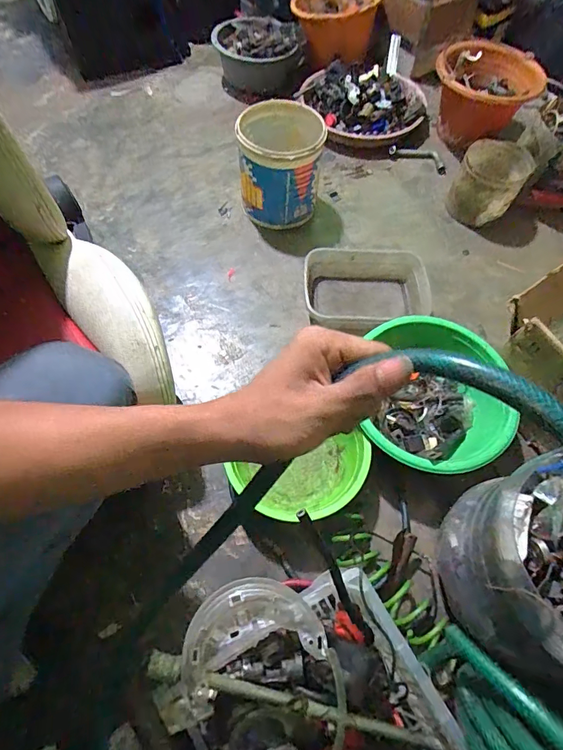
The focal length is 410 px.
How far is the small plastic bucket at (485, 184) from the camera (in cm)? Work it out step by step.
Opposite edges: (515, 142), (457, 222)
Actual size: about 22.5 cm
Apparent size = sqrt((515 - 457)^2 + (222 - 142)^2) = 99 px
Depth = focal length * actual size / apparent size = 410 * 22.5 / 99 = 93.2 cm
